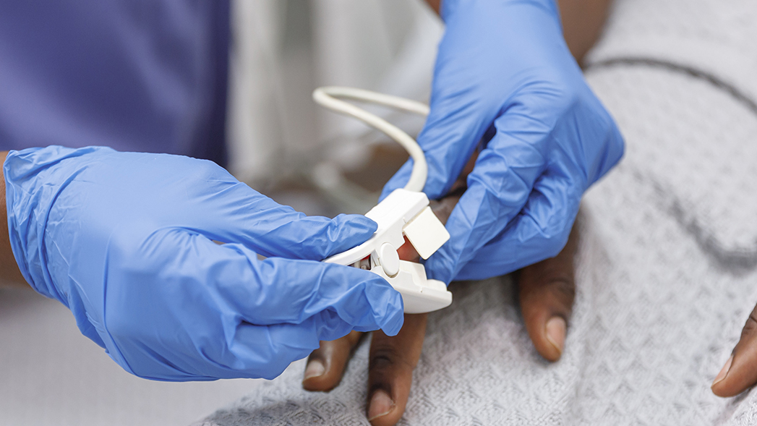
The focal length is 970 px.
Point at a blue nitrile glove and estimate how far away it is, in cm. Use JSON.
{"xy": [181, 267], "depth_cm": 38.4}
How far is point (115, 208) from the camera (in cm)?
39.7
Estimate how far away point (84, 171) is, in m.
0.42
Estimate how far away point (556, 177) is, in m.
0.50
